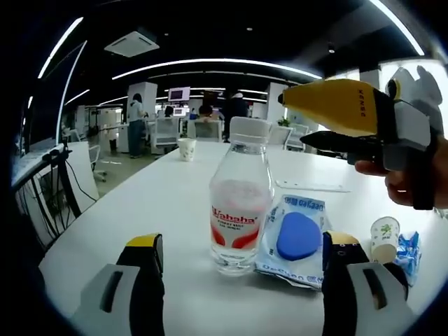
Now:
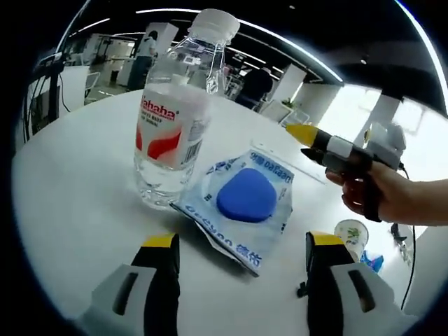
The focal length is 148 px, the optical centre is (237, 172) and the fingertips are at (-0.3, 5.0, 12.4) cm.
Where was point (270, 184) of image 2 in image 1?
[309, 219]
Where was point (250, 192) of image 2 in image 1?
[299, 233]
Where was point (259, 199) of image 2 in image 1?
[307, 235]
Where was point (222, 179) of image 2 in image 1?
[273, 231]
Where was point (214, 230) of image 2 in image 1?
[288, 274]
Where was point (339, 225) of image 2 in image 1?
[373, 227]
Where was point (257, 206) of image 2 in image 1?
[308, 241]
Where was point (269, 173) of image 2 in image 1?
[305, 209]
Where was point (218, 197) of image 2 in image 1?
[278, 247]
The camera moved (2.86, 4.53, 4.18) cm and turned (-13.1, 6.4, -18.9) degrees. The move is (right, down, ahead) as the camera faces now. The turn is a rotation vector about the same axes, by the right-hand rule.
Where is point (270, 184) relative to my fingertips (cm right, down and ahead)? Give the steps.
In image 1: (309, 219)
Lens distortion: too large to triangulate
Depth ≈ 23.9 cm
Right of the camera = (x - centre x) · depth / focal length = (270 - 237) · 23.9 / 148 = 5.3 cm
Down from the camera = (y - centre y) · depth / focal length = (184 - 172) · 23.9 / 148 = 1.9 cm
Offset = (right, down, depth) - fingertips = (5.3, 1.9, 23.9) - (-0.3, 5.0, 12.4) = (5.6, -3.1, 11.5) cm
Is that point where the fingertips would close? no
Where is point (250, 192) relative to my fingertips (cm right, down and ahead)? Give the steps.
In image 1: (299, 233)
Lens distortion: too large to triangulate
Depth ≈ 20.2 cm
Right of the camera = (x - centre x) · depth / focal length = (250 - 237) · 20.2 / 148 = 1.8 cm
Down from the camera = (y - centre y) · depth / focal length = (192 - 172) · 20.2 / 148 = 2.7 cm
Offset = (right, down, depth) - fingertips = (1.8, 2.7, 20.2) - (-0.3, 5.0, 12.4) = (2.1, -2.3, 7.8) cm
Is that point where the fingertips would close? no
